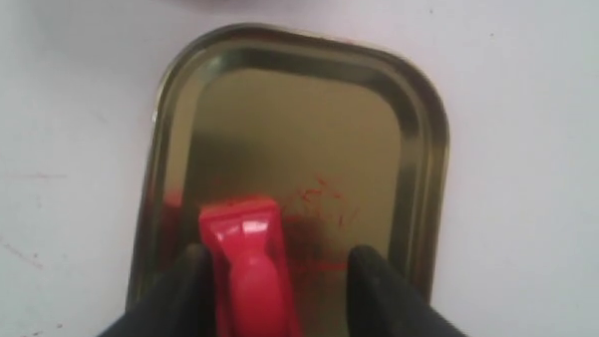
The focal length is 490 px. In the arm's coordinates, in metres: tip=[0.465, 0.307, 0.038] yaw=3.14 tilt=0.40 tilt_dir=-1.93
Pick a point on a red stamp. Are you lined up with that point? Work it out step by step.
Red stamp: at (250, 303)
Going straight down, the gripper lands at: (283, 307)
Error right in the image: about -0.010 m
Error up in the image: about 0.006 m
Image right, in the arm's axes = (cos(yaw), sin(yaw)) = (cos(3.14), sin(3.14)) = (-1.000, 0.002)
Image up, in the arm's axes = (-sin(yaw), cos(yaw)) = (-0.002, -1.000)
Move = error right * image right + error up * image up = -0.010 * (-1.000, 0.002) + 0.006 * (-0.002, -1.000) = (0.010, -0.006) m
Target = tip + move = (0.465, 0.307) + (0.010, -0.006) = (0.475, 0.301) m
Distance to move = sqrt(0.010^2 + (-0.006)^2) = 0.012 m
Lined up (within 0.02 m)? 0.012 < 0.02, so yes
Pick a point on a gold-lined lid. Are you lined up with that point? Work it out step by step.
Gold-lined lid: at (303, 60)
Going straight down, the gripper lands at: (283, 307)
Error right in the image: about 0.008 m
Error up in the image: about 0.066 m
Image right, in the arm's axes = (cos(yaw), sin(yaw)) = (cos(3.14), sin(3.14)) = (-1.000, 0.002)
Image up, in the arm's axes = (-sin(yaw), cos(yaw)) = (-0.002, -1.000)
Move = error right * image right + error up * image up = 0.008 * (-1.000, 0.002) + 0.066 * (-0.002, -1.000) = (-0.008, -0.066) m
Target = tip + move = (0.465, 0.307) + (-0.008, -0.066) = (0.457, 0.241) m
Distance to move = sqrt((-0.008)^2 + (-0.066)^2) = 0.066 m
Lined up (within 0.02 m)? 0.066 >= 0.02, so no
